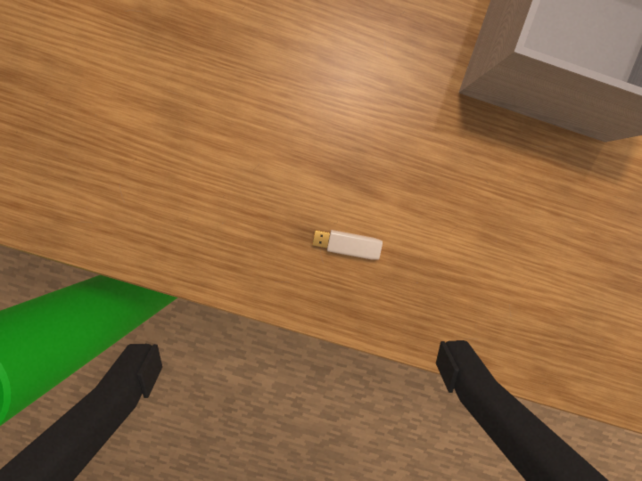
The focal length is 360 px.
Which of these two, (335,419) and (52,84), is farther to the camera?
(335,419)

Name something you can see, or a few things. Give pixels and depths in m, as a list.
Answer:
- plug (349, 244): 0.274 m
- bin (557, 81): 0.210 m

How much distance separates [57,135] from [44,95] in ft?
0.099

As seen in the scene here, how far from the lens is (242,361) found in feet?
3.912

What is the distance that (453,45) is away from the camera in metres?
0.266

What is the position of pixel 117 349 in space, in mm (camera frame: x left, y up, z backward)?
(677, -363, -1184)

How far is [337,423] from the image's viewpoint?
1.223 meters

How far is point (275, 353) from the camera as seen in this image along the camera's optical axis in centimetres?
119.0

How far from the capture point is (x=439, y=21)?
264mm

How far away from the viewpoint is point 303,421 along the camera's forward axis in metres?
1.221

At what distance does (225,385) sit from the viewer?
3.945 feet

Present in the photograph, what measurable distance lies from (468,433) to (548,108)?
4.239ft

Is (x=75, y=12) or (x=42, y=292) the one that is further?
(x=42, y=292)

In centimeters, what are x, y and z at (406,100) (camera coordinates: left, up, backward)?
(-6.5, 10.7, -27.1)

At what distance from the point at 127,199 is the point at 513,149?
0.303 m

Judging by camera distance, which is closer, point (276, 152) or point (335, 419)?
point (276, 152)

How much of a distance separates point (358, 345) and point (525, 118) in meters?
0.221

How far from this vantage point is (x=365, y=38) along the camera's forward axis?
0.870 feet
